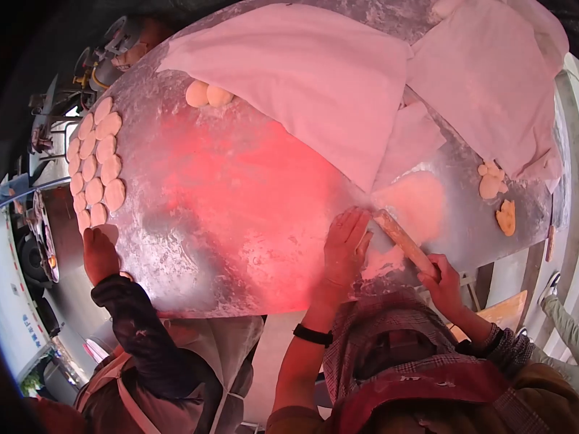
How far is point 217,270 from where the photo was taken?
508 millimetres

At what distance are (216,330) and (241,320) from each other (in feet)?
0.488

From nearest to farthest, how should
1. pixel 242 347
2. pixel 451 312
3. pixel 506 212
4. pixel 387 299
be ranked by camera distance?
pixel 451 312 → pixel 506 212 → pixel 387 299 → pixel 242 347

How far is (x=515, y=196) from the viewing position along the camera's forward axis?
327mm

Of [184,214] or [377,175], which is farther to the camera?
[184,214]

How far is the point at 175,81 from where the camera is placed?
433 mm

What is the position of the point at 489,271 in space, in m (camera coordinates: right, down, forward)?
(1.209, 0.319, 0.910)

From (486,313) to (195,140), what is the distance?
1266mm

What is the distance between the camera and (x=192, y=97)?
16.15 inches

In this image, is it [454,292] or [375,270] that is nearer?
[454,292]

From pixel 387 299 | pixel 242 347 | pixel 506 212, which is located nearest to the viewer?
pixel 506 212

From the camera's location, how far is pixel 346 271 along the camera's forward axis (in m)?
0.379

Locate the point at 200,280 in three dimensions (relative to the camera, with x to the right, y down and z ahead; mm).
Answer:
(-234, 160, 527)

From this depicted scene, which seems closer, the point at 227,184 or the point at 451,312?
the point at 451,312

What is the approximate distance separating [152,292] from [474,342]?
84.9cm

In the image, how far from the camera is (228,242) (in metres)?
0.485

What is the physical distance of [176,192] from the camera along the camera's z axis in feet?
1.619

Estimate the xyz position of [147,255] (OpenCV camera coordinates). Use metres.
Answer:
(-0.426, 0.104, 0.554)

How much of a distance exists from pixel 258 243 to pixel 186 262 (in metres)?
0.218

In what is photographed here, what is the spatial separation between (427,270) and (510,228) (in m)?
0.272

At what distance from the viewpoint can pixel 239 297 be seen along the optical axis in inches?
20.10

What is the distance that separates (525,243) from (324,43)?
677mm

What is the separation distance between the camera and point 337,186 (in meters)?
0.417
